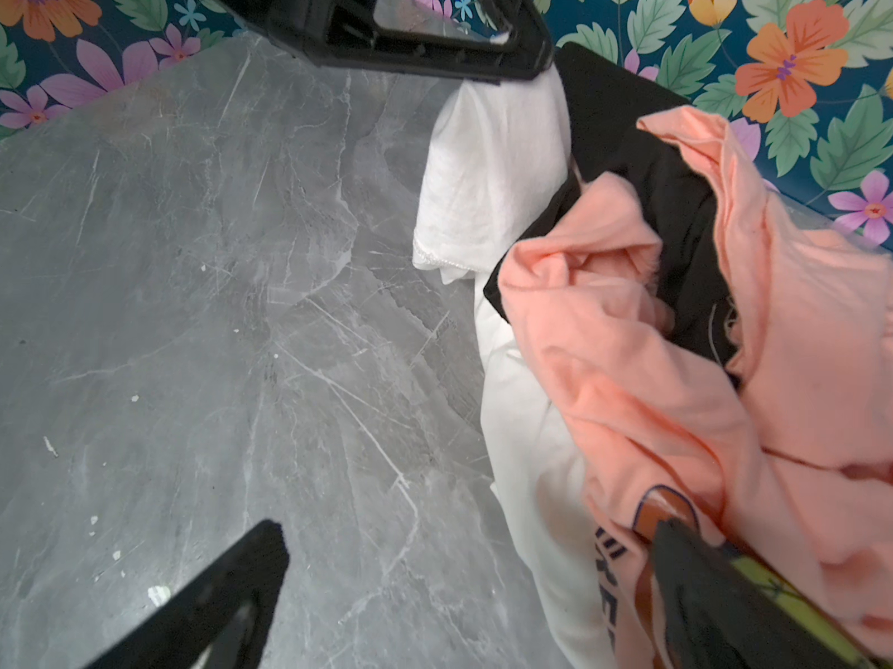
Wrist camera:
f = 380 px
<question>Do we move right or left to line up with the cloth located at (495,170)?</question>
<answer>right</answer>
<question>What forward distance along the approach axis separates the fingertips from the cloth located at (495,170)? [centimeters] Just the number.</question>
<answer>11.6</answer>
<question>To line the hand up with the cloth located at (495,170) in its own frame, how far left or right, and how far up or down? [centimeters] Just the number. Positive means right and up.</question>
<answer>1.5, 6.9</answer>
